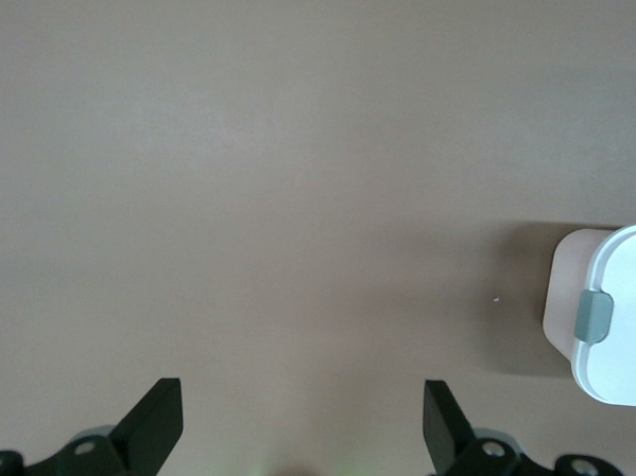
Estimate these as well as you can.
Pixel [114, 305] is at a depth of sixty-seven centimetres.
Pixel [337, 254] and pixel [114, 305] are thirty-seven centimetres apart.
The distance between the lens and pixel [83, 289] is sixty-seven centimetres.
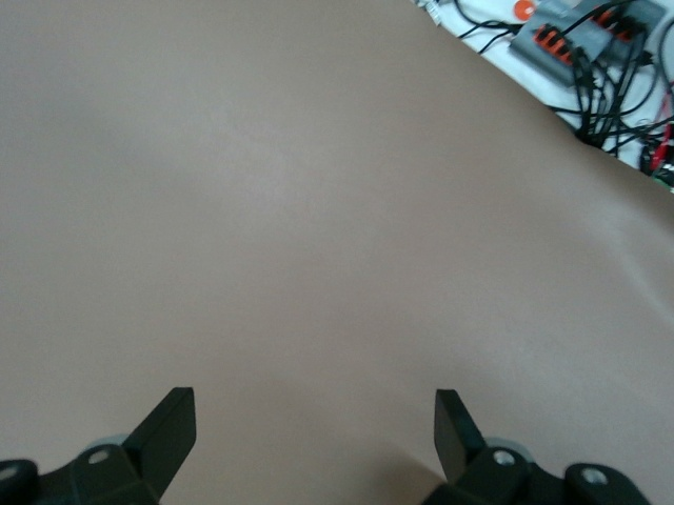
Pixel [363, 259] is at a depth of fifty-two centimetres.
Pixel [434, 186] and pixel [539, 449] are thirty-six centimetres apart.
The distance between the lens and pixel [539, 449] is fifty-two centimetres.
